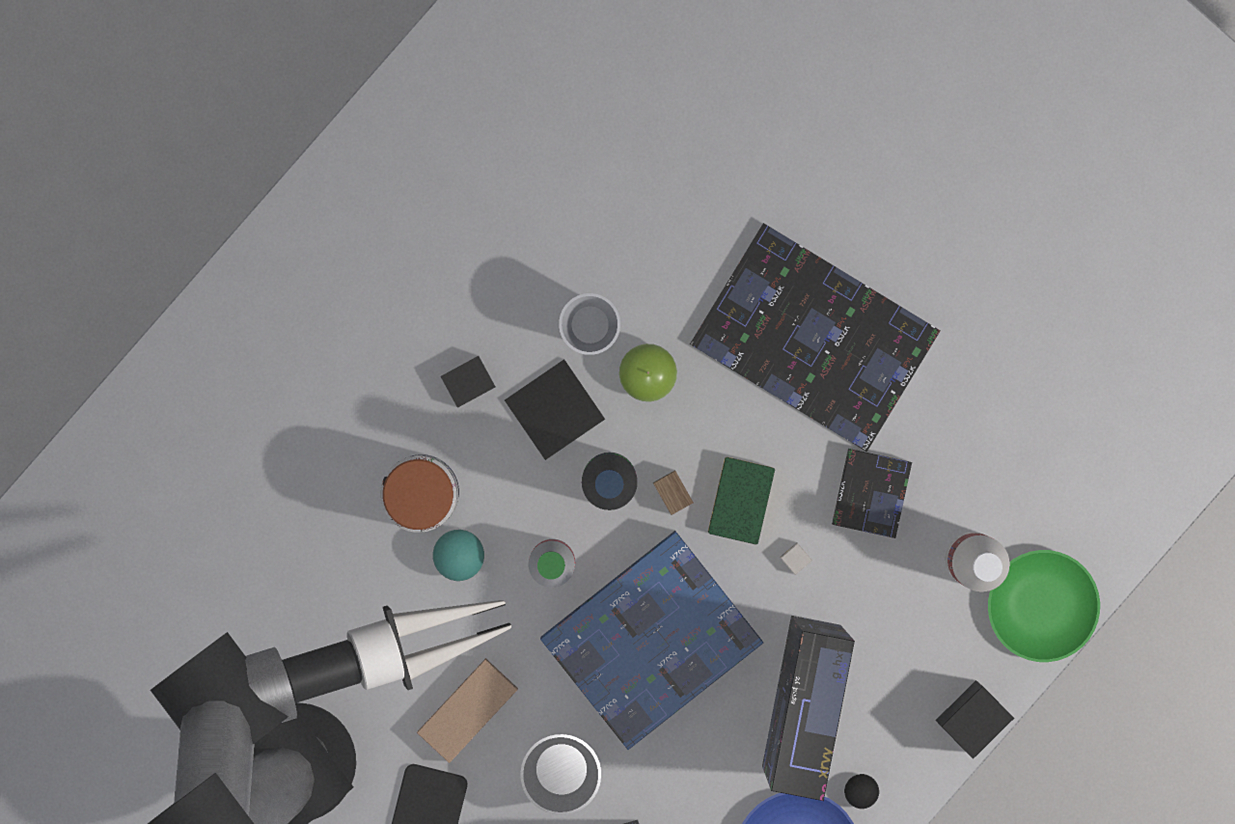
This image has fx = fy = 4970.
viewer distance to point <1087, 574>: 5.44 m
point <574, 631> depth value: 5.41 m
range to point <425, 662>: 5.10 m
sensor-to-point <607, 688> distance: 5.41 m
